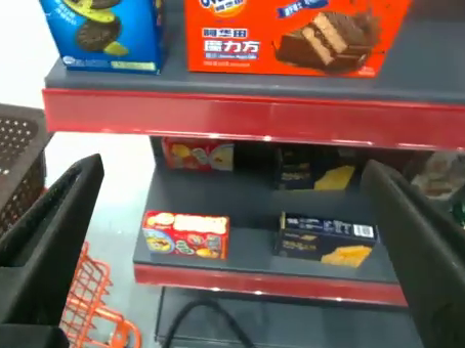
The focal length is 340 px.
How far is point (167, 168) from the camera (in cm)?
81.5
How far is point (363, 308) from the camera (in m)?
1.037
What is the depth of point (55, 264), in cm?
9.2
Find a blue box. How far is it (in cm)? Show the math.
Position in the image: (107, 31)
Opposite edges: (53, 36), (162, 36)
Apparent span = 162 - 53 = 109 px
True span ≈ 9.5 cm
Distance = focal length * true span / apparent span = 340 * 9.5 / 109 = 29.6 cm
